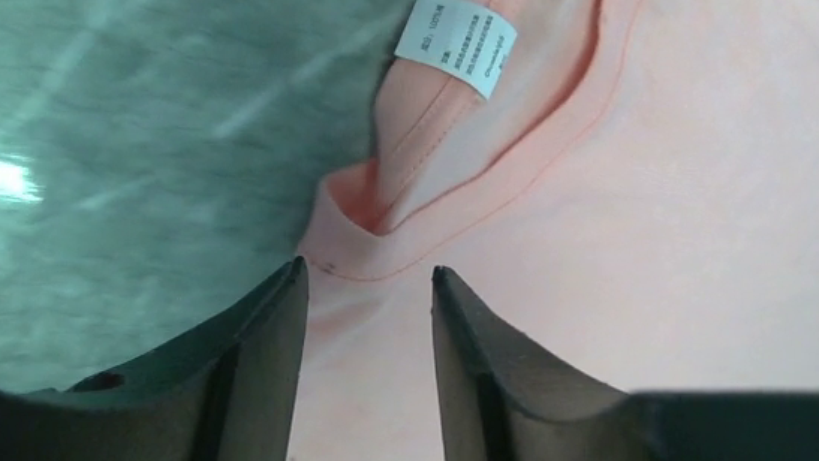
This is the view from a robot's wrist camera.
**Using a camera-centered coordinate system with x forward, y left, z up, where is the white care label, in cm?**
18.7, -1.9, 5.5

